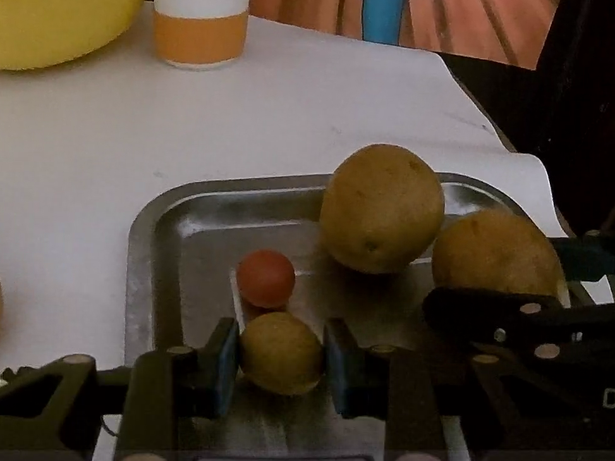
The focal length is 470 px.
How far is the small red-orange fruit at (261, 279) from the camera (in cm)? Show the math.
True size ≈ 2.3 cm
Edges: (236, 279), (295, 279)
Apparent size = 295 − 236 = 59 px
Distance = focal length × true size ÷ apparent size = 470 × 2.3 ÷ 59 = 18.3 cm
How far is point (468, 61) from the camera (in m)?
0.753
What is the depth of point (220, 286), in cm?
19.8
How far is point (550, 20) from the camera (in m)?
0.694
